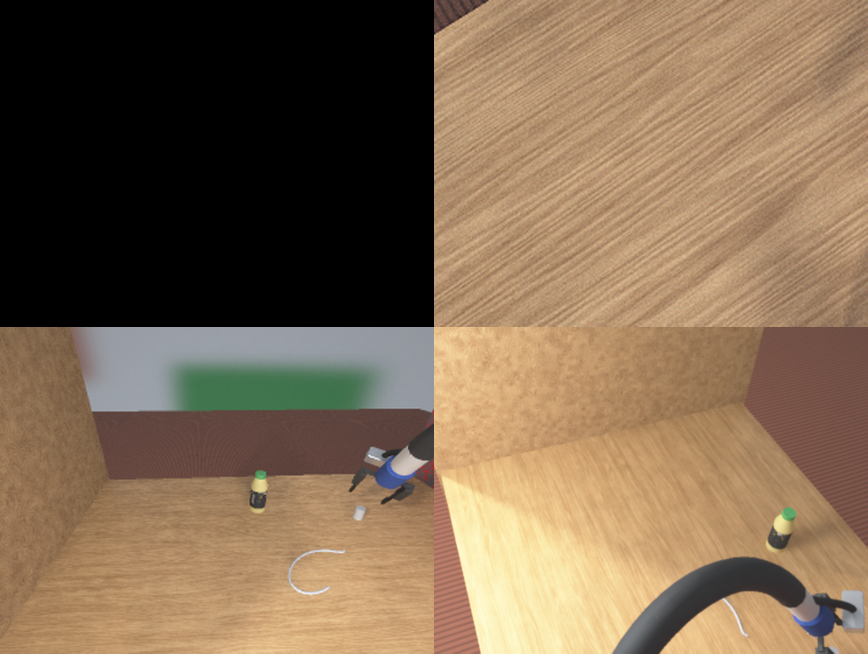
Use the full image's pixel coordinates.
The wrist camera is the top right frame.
- I want to know how far point <842, 88> is from the camera.
- 21.9 cm
- I want to know how far point <541, 72> is from the camera.
- 27.7 cm
- If I drew a straight line from point <842, 88> to point <591, 199>, how long would it be?
- 10.8 cm
- Kindly provide the distance between point <690, 270> and point <802, 5>.
- 12.8 cm
